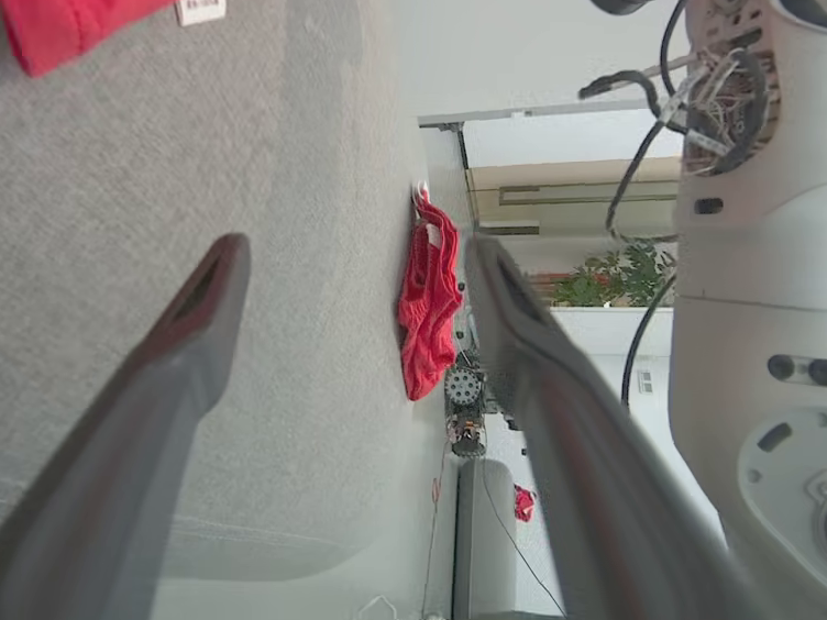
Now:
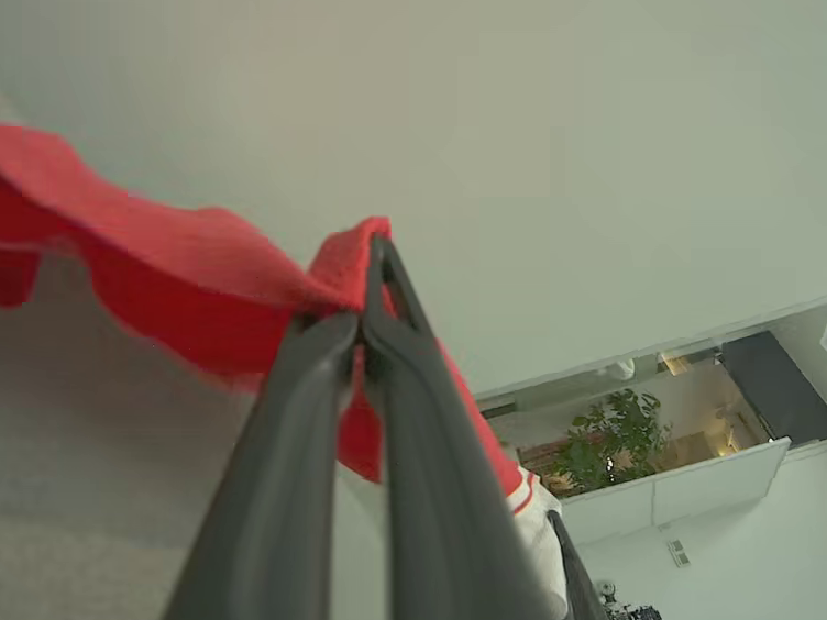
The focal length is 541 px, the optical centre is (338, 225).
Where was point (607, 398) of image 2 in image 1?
[627, 249]
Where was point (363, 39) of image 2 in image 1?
out of view
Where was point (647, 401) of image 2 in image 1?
[664, 259]
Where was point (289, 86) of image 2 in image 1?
out of view
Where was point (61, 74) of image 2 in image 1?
out of view
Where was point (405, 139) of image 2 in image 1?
out of view
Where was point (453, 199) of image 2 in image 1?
out of view
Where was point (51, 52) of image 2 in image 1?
out of view
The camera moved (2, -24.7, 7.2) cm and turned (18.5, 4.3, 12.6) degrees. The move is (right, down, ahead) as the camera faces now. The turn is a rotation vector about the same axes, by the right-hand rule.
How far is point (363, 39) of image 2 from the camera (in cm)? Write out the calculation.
In image 1: out of view, so can't triangulate
Depth by eye ≈ 52.5 cm
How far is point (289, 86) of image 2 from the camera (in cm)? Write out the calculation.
In image 1: out of view, so can't triangulate
Depth by eye ≈ 55.1 cm
